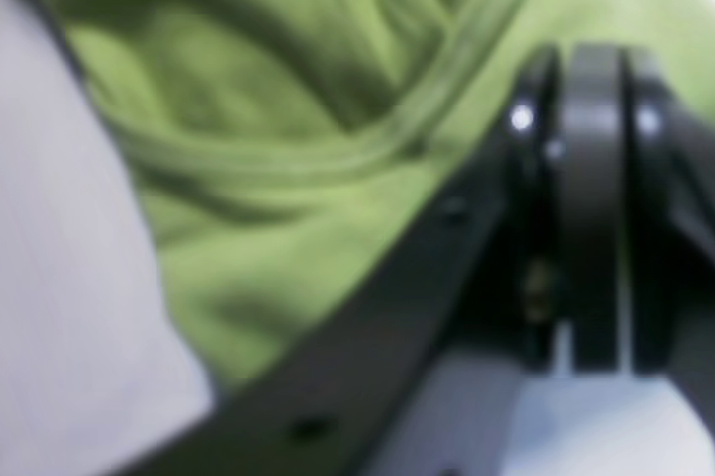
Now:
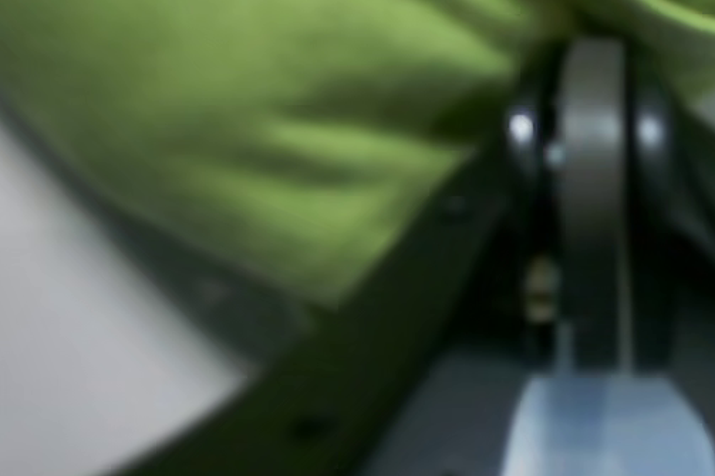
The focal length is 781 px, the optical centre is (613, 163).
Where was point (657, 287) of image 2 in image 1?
on the gripper
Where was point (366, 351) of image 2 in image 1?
on the gripper
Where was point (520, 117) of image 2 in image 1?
on the gripper
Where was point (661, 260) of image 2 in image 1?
on the gripper
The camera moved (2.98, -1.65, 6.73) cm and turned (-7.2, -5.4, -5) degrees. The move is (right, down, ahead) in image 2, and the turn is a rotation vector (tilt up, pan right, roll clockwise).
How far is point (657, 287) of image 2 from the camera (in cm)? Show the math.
Same point in image 1: it moves with the camera, so can't triangulate
Estimated depth ~ 9.6 cm
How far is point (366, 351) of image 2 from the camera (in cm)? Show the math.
Same point in image 1: it moves with the camera, so can't triangulate
Estimated depth ~ 6.6 cm
